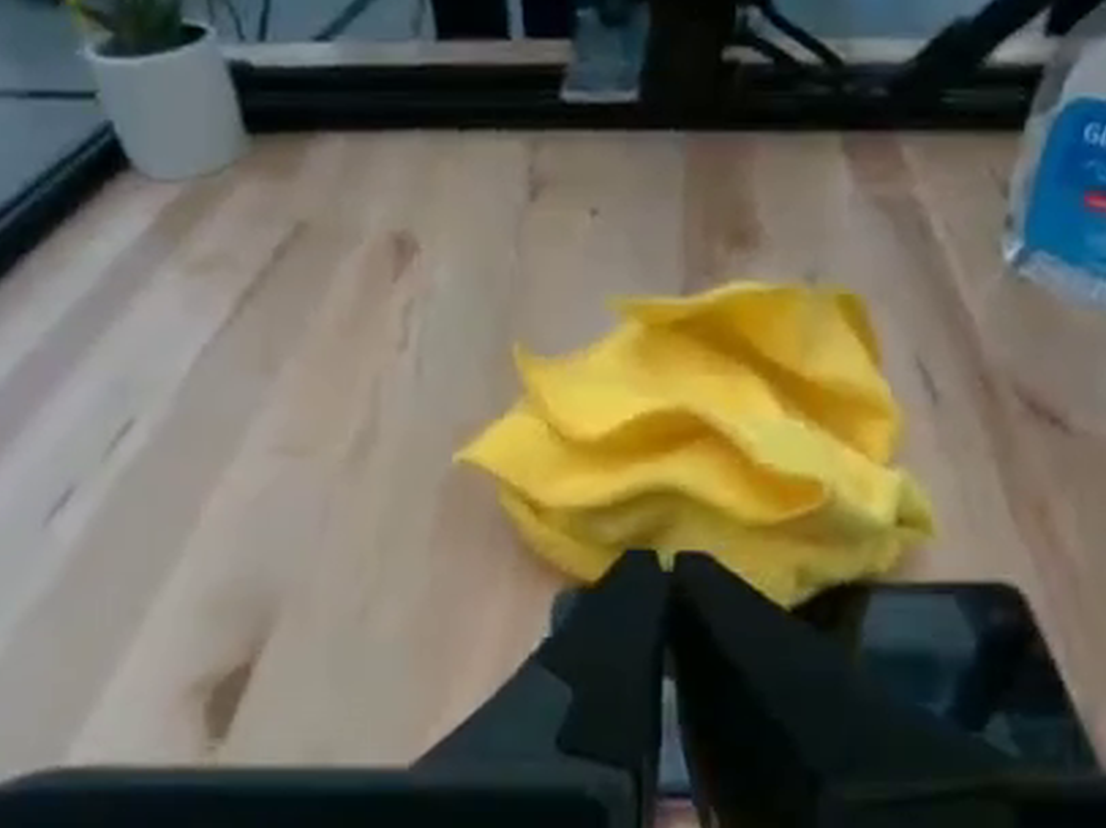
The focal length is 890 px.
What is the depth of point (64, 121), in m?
2.46
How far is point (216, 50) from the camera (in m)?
0.53
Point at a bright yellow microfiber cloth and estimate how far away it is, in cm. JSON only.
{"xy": [687, 439], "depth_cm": 27.7}
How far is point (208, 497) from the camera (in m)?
0.33
